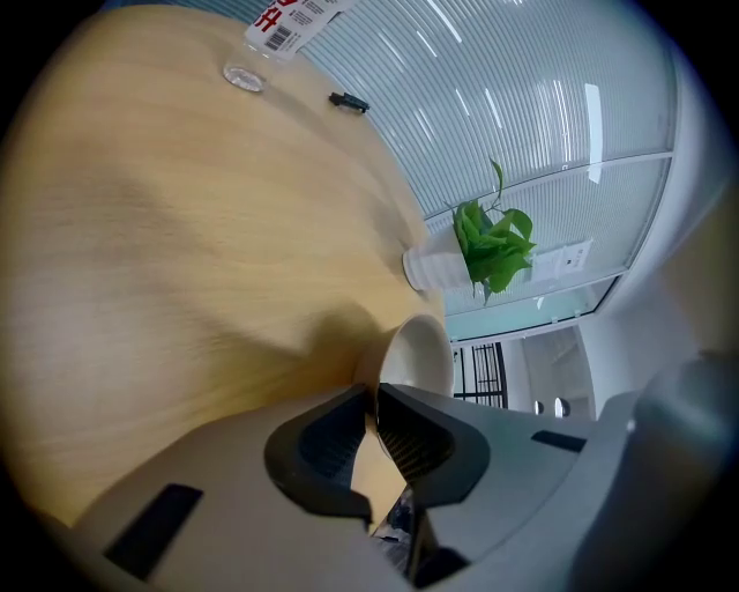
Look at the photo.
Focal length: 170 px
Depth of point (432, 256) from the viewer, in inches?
9.9
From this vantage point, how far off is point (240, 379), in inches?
3.1
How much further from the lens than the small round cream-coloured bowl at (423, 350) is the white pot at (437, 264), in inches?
3.8
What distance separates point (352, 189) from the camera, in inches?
8.8
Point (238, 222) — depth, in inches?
3.7
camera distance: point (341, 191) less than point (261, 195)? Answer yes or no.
No
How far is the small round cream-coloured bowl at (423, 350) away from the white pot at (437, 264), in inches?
5.8
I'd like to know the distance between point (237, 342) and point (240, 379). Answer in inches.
0.8
